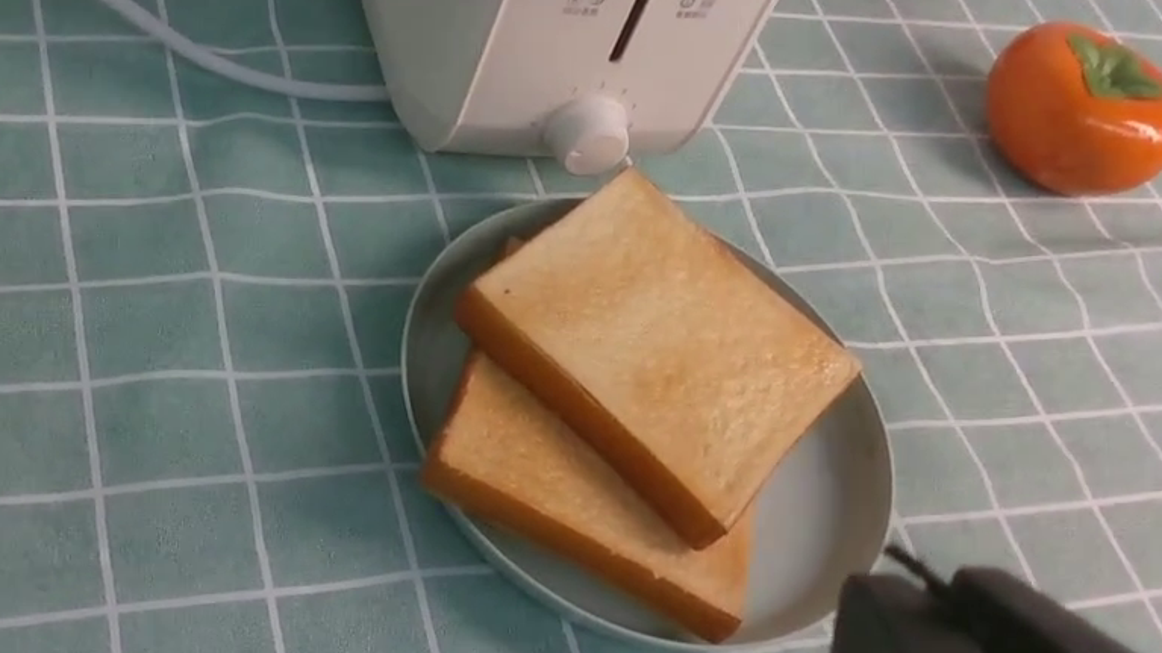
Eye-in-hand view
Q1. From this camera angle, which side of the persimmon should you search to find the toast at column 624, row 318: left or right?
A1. Left.

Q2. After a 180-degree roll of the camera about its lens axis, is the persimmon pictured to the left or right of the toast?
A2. Left.

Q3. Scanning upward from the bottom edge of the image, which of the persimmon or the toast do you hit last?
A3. The persimmon.

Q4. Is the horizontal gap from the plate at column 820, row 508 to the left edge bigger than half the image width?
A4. Yes.

